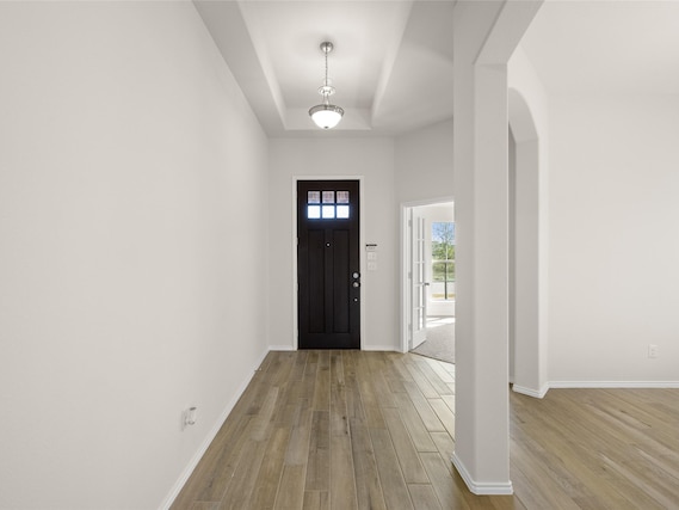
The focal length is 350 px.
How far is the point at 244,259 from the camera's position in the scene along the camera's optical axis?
11.9 feet

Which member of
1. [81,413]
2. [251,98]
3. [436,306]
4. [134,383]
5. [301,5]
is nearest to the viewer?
[81,413]

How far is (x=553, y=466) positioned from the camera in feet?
7.66

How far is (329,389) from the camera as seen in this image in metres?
3.56

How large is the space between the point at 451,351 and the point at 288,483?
3.50m

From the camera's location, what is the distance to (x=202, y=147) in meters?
2.43

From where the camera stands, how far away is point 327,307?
5044 millimetres

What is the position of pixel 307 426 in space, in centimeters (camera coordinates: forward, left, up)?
(278, 26, -136)

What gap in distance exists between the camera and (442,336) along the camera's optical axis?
609 cm

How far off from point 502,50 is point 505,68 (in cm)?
12

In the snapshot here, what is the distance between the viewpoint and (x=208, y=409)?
252cm

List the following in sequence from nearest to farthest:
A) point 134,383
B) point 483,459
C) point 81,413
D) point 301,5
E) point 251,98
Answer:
point 81,413
point 134,383
point 483,459
point 301,5
point 251,98

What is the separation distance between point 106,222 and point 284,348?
390 cm

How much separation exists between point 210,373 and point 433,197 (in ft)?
11.1

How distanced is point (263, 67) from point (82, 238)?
245 cm

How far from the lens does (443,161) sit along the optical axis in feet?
14.8

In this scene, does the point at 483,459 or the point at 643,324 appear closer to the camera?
the point at 483,459

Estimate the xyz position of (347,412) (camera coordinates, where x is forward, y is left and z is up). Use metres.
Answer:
(3.05, -0.07, -1.36)

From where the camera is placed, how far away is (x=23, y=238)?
0.97 metres

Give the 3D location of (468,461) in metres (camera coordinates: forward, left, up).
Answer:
(2.15, -0.77, -1.24)

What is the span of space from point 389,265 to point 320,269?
0.99 metres

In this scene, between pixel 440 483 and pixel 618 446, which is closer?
pixel 440 483

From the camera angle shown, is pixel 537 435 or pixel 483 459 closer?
pixel 483 459
